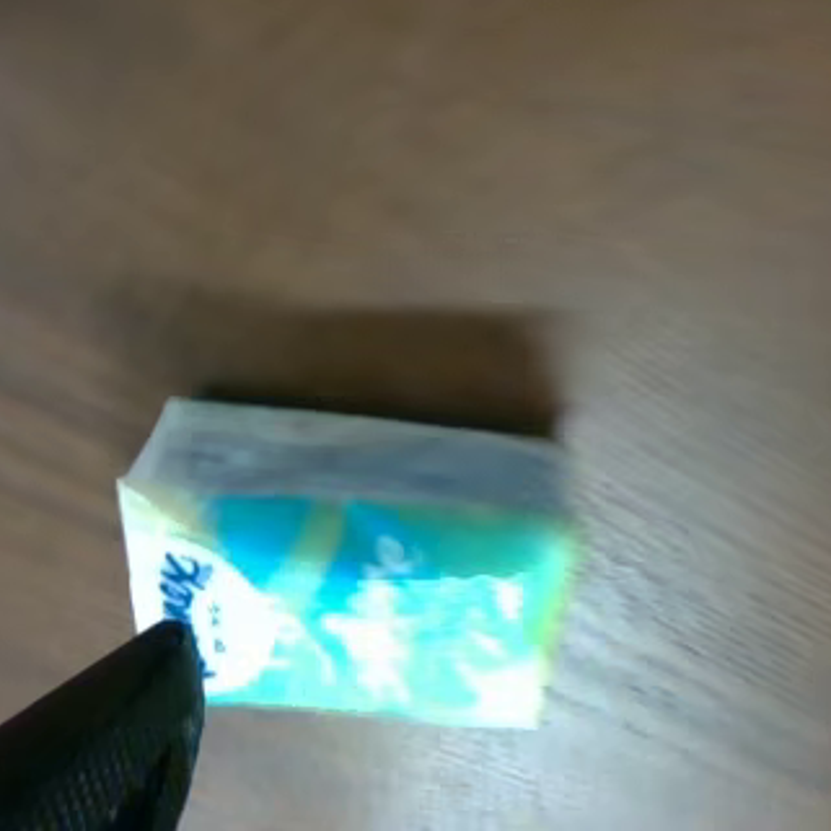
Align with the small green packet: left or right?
To bring the tool in line with the small green packet, nudge it left.
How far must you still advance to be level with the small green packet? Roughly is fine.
For the fingertips to be even with the small green packet, the arm must advance 34 millimeters.
